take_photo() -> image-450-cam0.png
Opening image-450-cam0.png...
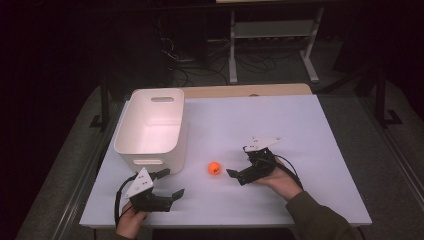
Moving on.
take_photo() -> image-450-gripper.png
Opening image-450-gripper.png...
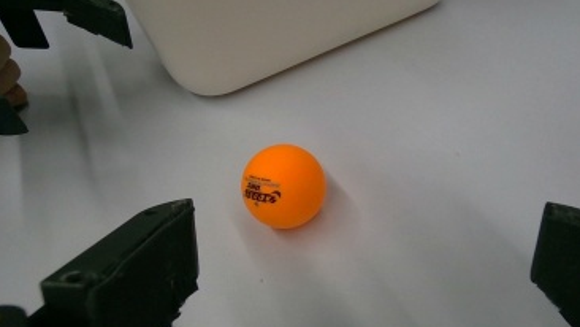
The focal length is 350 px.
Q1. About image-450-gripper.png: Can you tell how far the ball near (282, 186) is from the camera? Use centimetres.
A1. 14.8

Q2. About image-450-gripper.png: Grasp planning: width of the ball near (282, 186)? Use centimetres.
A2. 3.8

